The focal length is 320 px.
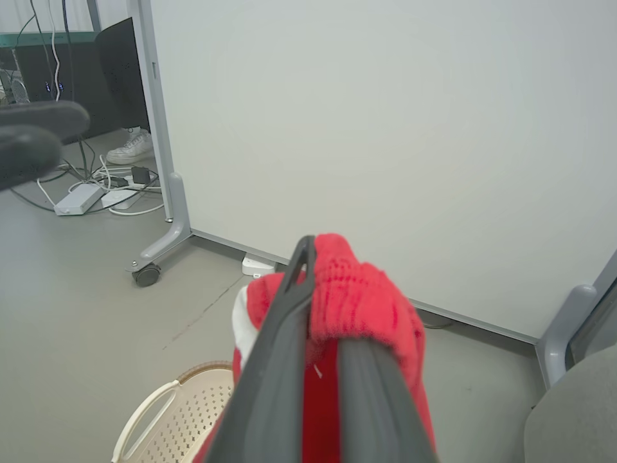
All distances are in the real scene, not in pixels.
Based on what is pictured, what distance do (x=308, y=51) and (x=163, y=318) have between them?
0.650 metres

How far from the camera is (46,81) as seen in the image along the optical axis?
4.708 ft

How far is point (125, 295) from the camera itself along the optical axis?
31.36 inches

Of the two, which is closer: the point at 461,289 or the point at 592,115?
the point at 592,115

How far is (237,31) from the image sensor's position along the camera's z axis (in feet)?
1.943

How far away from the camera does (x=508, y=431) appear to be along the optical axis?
556 millimetres

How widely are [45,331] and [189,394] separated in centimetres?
45.6

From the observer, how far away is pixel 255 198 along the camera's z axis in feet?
2.524

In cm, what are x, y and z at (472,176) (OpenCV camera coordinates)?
(29.1, -9.8, 54.3)

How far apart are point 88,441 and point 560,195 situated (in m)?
0.886

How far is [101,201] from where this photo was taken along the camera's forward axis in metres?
1.184

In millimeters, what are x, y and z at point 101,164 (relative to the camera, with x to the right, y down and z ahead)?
(-946, -307, 1455)

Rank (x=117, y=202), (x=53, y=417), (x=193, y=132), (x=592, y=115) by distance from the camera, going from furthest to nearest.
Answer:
(x=117, y=202) → (x=193, y=132) → (x=53, y=417) → (x=592, y=115)

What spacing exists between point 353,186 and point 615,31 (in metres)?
0.457

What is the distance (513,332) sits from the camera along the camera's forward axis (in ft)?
2.162

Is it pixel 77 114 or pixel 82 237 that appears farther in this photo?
pixel 82 237

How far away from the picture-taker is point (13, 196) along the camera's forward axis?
1.168m
